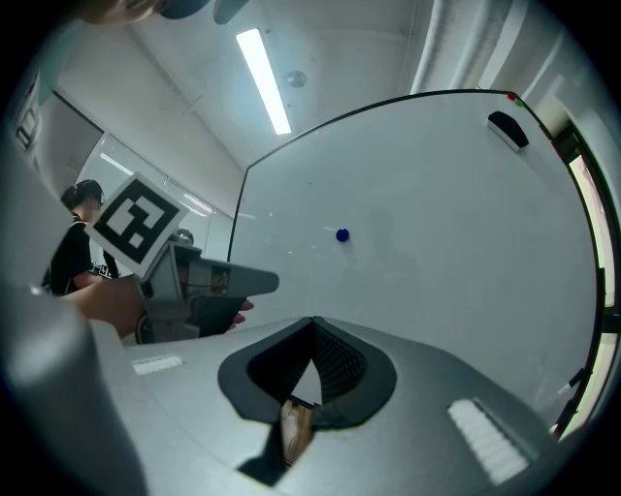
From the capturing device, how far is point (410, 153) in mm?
271

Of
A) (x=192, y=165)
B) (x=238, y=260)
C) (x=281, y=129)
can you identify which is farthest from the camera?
(x=192, y=165)

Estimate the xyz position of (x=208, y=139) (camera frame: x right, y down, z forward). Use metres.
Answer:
(-1.791, -1.824, 1.876)

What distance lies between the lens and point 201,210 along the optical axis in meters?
2.13

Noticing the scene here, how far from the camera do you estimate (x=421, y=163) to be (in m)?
0.26

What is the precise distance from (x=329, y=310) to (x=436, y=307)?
21.1 centimetres

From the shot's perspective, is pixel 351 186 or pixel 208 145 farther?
pixel 208 145

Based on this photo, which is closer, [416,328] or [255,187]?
[416,328]

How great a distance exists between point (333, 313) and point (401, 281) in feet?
0.51

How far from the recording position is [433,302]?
0.20 m

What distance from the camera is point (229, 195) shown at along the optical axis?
2666 millimetres

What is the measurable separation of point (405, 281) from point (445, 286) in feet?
0.24

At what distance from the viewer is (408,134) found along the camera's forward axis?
0.28 meters

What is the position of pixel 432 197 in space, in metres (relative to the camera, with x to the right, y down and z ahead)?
(0.239, -0.097, 0.236)

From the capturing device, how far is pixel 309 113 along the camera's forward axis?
1.56 m

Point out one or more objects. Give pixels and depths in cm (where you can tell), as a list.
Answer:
- magnet [342, 234]: 32.5 cm
- person [78, 253]

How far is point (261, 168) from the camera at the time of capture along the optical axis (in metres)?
0.60

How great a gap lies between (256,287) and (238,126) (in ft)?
9.03
